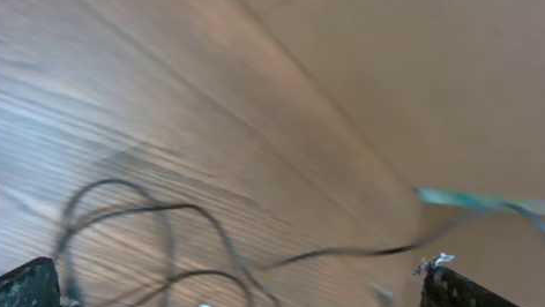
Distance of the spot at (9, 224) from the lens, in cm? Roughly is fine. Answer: 34 cm
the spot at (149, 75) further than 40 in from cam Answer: no
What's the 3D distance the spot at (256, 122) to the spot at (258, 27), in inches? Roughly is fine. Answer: 6 in
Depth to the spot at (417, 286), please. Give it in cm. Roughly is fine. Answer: 97 cm
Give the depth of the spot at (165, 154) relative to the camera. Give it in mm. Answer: 471 mm
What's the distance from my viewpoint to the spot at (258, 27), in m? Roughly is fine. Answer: 0.59 m
